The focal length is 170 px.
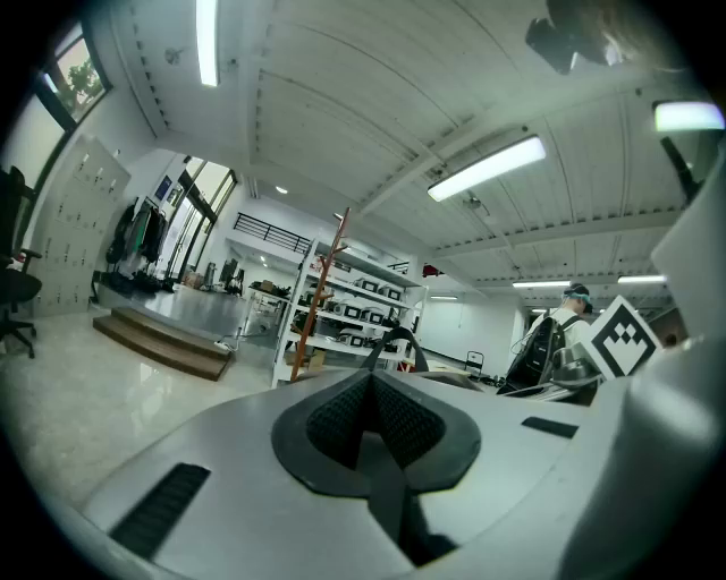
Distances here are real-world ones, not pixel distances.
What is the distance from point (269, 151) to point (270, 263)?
286.42 inches

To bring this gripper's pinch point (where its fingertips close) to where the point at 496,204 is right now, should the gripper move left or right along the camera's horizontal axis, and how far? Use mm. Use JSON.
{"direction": "right", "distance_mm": 1689}

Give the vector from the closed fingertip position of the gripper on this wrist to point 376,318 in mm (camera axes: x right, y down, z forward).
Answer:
(155, 403, 2380)

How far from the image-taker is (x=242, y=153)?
171.3 centimetres

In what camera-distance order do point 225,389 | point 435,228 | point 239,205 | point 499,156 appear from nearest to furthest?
point 499,156 → point 225,389 → point 435,228 → point 239,205

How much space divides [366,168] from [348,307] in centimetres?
181.8

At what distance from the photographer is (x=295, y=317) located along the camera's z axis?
2.054 meters

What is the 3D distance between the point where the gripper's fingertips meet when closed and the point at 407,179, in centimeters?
218.2

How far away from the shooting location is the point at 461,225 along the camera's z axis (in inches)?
98.02

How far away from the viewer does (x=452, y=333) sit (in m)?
5.868

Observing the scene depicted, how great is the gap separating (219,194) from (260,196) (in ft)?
7.905

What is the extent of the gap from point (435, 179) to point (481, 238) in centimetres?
150.8

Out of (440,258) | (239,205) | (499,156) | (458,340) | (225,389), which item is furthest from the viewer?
(239,205)

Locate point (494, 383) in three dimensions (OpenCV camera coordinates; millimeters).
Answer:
(3556, 2642, 3702)

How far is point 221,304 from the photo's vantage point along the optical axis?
378.5 centimetres

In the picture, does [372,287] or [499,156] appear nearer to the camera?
[499,156]

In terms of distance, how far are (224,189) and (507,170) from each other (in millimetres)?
7844

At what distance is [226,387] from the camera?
1.272 m

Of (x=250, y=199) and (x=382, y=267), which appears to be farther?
(x=250, y=199)

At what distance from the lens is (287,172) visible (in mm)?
2178

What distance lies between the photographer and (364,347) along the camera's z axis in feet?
8.197

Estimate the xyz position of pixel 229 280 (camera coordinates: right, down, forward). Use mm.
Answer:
(-6462, -367, 6951)

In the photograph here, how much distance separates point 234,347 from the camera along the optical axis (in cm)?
187.5

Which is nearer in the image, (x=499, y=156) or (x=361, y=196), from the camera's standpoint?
(x=499, y=156)

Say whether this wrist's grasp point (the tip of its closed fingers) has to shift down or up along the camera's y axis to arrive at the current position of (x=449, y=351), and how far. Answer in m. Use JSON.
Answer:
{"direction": "down", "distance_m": 2.303}

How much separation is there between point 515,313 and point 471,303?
5.156ft

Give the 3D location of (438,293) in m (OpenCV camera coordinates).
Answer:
(3.025, 0.246, 6.730)
